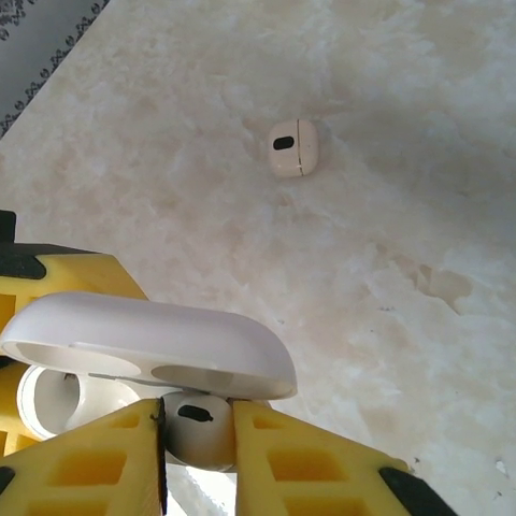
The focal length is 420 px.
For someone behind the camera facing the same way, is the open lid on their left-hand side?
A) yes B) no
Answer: A
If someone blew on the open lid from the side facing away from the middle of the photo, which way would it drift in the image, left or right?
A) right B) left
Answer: A
